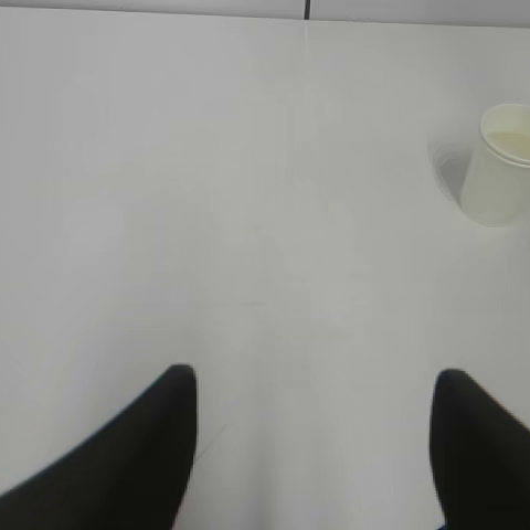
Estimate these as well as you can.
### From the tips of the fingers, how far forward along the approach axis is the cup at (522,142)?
35.9 cm.

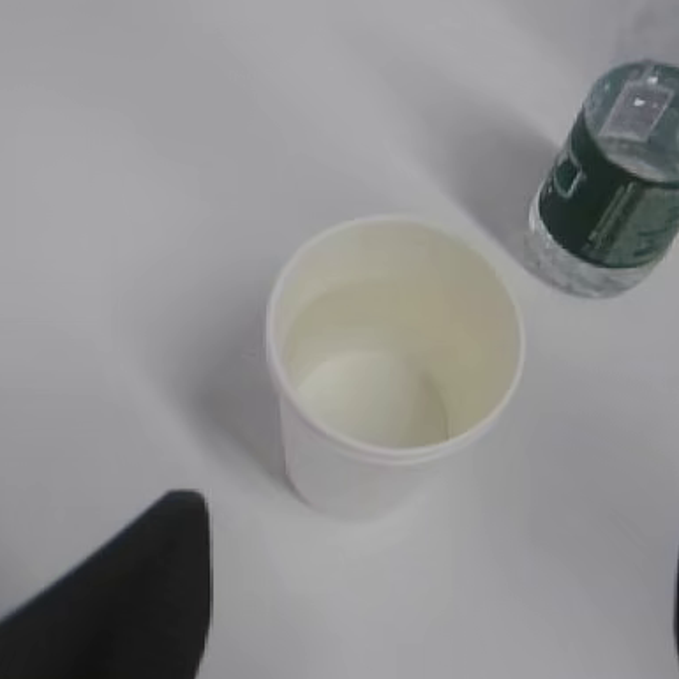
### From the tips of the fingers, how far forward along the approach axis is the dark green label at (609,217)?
20.6 cm.

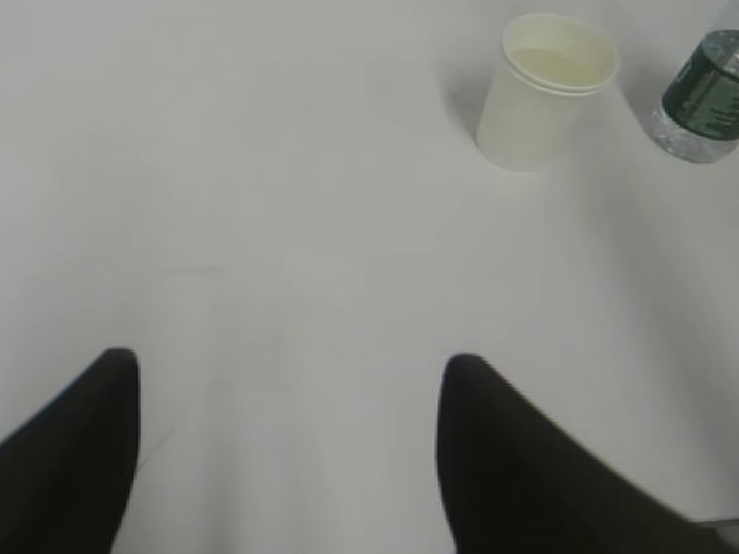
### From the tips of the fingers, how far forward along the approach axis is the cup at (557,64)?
35.6 cm.

